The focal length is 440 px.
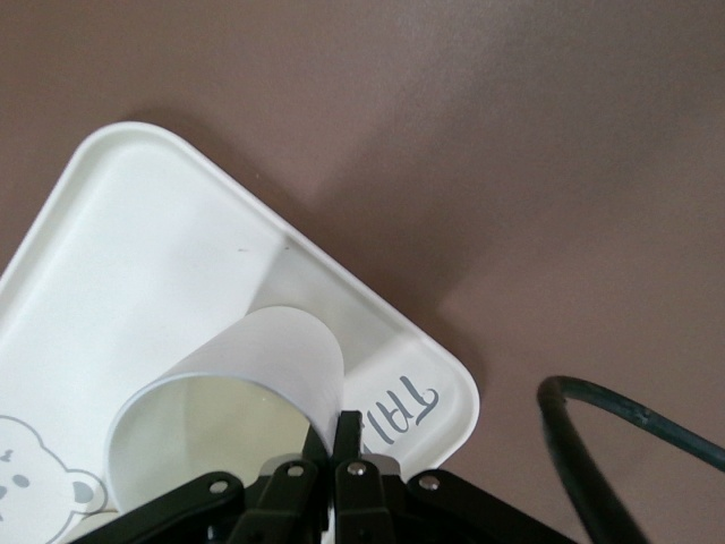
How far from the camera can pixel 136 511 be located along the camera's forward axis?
0.100 metres

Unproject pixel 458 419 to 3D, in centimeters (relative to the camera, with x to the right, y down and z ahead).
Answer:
(4.7, 7.3, 21.9)

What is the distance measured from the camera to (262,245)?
0.663ft

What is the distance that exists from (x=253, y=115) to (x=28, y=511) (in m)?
0.263

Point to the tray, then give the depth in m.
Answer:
(148, 227), 0.201 m

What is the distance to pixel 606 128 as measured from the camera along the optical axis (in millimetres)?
185

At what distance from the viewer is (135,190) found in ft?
0.644

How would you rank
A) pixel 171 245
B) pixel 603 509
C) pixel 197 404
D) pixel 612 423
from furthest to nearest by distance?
pixel 612 423
pixel 171 245
pixel 197 404
pixel 603 509

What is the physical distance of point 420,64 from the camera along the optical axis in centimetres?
18.1

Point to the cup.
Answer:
[239, 387]

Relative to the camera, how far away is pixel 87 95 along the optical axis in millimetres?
189

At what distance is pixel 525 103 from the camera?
18.4cm

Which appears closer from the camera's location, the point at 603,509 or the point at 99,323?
the point at 603,509

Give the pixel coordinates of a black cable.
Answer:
(639, 415)

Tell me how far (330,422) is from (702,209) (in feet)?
0.612

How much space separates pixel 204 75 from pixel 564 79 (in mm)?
152

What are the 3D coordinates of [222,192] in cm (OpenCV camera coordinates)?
(-6.3, -3.6, 19.5)

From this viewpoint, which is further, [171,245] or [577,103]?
[171,245]

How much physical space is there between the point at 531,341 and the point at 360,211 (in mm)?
105

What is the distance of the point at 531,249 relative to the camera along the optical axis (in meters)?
0.201
